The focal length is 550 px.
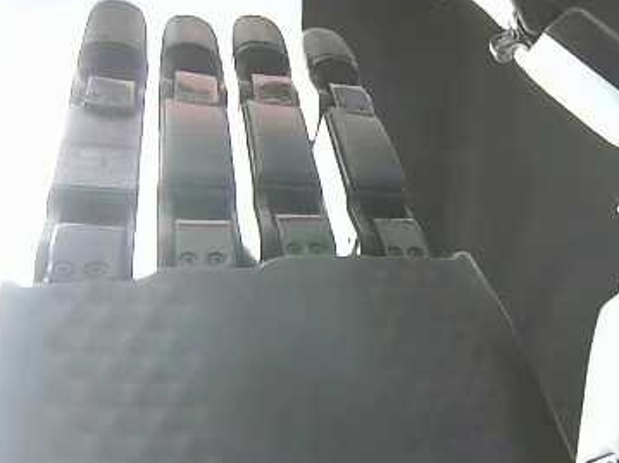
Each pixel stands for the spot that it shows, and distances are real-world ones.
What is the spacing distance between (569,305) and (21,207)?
72.9cm

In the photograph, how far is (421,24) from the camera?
30.76 inches

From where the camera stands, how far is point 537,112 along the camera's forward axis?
2.511 feet

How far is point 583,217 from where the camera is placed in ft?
2.520

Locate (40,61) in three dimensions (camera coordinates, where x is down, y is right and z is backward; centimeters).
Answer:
(-13.0, -20.4, -45.0)

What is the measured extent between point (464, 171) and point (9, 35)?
61.0 cm

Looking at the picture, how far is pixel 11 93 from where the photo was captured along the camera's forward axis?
0.440 meters

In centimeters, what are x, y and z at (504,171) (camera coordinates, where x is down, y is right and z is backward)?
(-9.2, 29.5, -80.6)

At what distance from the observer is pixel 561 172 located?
76.8 centimetres

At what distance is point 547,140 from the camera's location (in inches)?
30.21

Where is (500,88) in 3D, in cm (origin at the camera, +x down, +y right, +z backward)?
(-21.3, 28.3, -78.5)

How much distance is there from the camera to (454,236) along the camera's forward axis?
0.863 m

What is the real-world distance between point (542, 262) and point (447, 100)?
0.958 feet

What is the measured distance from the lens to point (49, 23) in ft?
1.478

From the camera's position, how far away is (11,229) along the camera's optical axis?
17.89 inches
